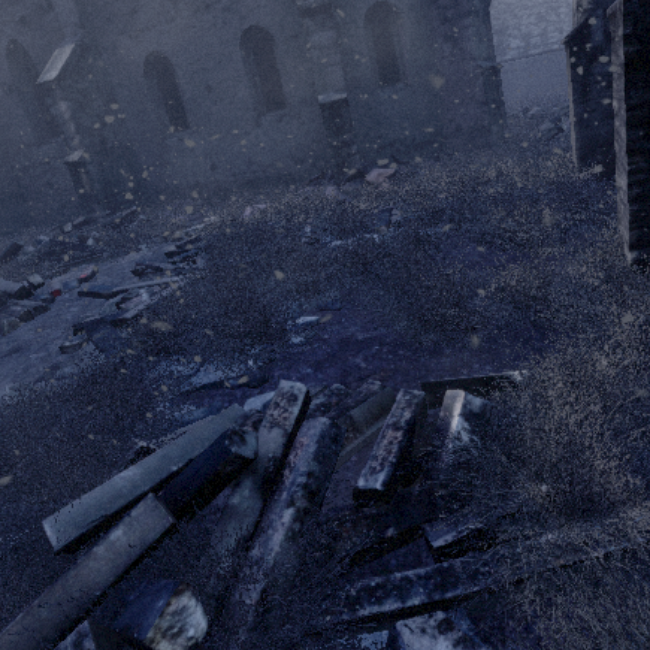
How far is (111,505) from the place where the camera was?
249 centimetres

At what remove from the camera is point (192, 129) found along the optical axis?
40.7ft

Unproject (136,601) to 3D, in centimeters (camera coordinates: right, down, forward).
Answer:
(-70, 102, 193)

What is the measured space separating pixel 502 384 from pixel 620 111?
2.26 metres

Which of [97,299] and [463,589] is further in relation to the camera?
[97,299]

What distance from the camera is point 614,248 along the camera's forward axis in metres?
3.96

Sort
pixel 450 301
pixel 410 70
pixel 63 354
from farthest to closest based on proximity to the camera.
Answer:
pixel 410 70, pixel 63 354, pixel 450 301

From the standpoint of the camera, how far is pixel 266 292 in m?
5.51

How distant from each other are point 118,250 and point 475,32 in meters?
9.26

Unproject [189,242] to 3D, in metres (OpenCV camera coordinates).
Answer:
(-2.58, -1.61, 9.16)

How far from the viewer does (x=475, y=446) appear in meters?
2.32

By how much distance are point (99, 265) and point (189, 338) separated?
6.16m

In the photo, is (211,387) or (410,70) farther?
(410,70)

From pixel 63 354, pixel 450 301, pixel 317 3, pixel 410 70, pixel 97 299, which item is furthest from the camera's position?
pixel 410 70

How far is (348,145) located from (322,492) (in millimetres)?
8900

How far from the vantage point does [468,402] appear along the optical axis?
2560 mm

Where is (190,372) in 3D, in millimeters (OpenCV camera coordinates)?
(-1174, 399, 4339)

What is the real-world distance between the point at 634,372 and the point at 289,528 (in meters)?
2.05

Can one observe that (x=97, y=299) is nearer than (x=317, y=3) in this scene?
Yes

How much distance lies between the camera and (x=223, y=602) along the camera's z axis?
205 centimetres

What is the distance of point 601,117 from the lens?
6616mm

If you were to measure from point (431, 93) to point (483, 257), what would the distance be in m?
7.66

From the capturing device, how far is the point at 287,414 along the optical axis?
2.75m
